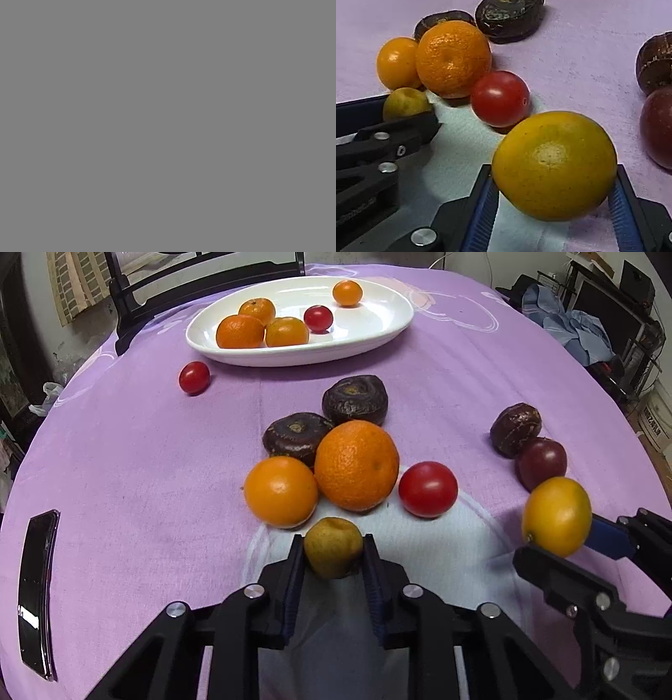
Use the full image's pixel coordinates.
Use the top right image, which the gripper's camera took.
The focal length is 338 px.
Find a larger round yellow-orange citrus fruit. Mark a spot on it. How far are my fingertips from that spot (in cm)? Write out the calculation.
Where the fingertips would meet: at (556, 181), depth ≈ 12.9 cm
Larger round yellow-orange citrus fruit: at (555, 164), depth ≈ 9.6 cm
Forward = object depth − fingertip depth = 9.6 − 12.9 = -3.3 cm
Right of the fingertips ≈ -0.1 cm
Down from the fingertips ≈ -1.5 cm
Total distance = √(forward² + right² + down²) = √((-3.3)² + (-0.1)² + (-1.5)²) = 3.6 cm
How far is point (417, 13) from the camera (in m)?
0.26
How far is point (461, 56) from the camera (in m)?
0.17
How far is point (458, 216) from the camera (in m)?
0.08
